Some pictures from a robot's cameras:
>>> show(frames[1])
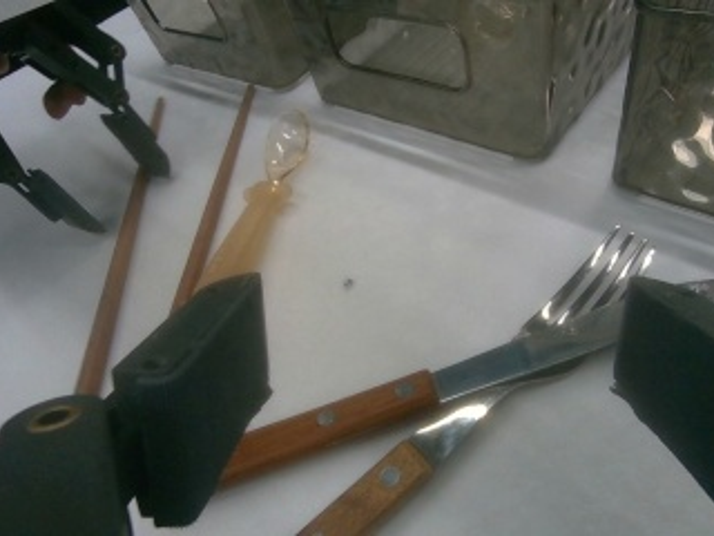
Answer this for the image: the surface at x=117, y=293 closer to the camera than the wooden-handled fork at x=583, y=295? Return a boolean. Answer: false
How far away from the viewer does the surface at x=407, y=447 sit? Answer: Somewhere near 145 millimetres.
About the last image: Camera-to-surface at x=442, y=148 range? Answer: I'd say 245 millimetres.
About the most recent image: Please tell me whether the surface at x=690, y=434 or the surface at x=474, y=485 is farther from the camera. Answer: The surface at x=474, y=485 is the farther one.
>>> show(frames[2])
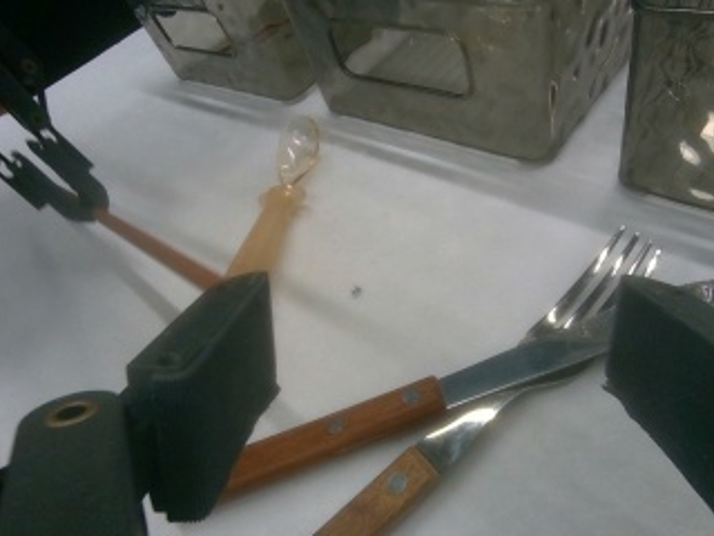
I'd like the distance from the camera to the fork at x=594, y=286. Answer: Its depth is about 174 millimetres.
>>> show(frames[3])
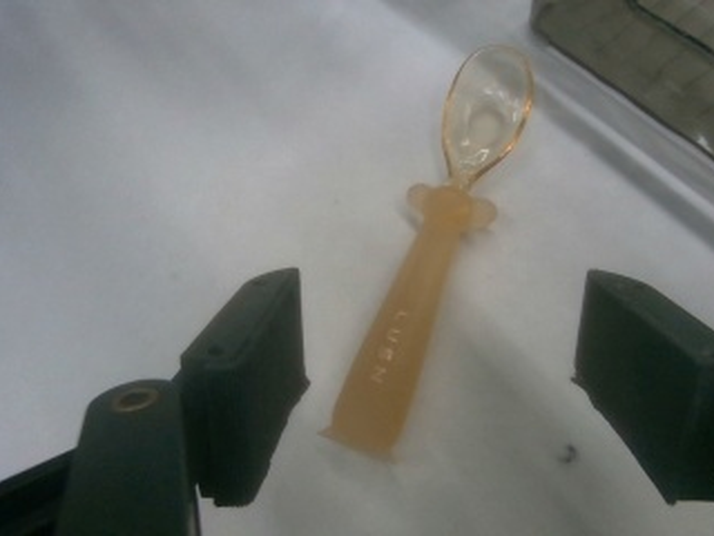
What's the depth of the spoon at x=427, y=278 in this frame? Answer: It's 139 millimetres away.
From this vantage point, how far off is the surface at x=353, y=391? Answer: The surface at x=353, y=391 sits about 127 millimetres away.
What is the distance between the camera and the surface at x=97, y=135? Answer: 187 millimetres from the camera.
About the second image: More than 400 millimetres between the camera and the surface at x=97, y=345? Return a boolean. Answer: false
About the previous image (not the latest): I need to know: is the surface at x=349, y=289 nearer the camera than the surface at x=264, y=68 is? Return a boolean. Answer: true
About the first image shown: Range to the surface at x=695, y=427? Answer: Depth: 70 millimetres.
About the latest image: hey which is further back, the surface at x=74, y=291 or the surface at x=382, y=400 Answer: The surface at x=74, y=291 lies farther out.
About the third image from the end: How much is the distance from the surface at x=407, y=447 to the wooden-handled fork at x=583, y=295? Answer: Around 85 millimetres.
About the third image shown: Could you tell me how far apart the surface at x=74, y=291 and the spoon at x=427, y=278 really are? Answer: I'd say 113 millimetres.
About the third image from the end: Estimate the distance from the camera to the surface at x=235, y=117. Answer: 318 millimetres or so.
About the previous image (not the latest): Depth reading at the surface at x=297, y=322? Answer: That's 209 millimetres.
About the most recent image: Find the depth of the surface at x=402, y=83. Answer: The depth is 175 millimetres.
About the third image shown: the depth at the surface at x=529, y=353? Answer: Around 131 millimetres.
